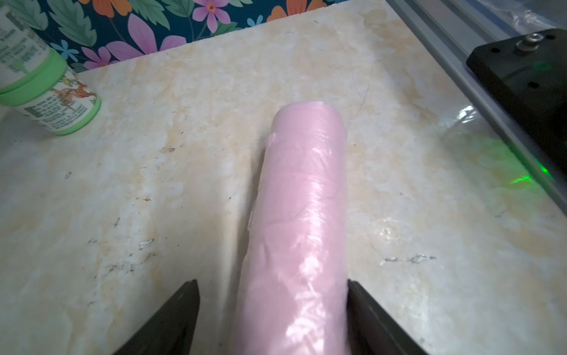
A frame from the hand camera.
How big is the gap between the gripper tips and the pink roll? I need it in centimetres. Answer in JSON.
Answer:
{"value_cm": 4.8}
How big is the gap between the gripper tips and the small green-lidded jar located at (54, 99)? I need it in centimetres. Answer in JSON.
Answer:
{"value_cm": 27.2}
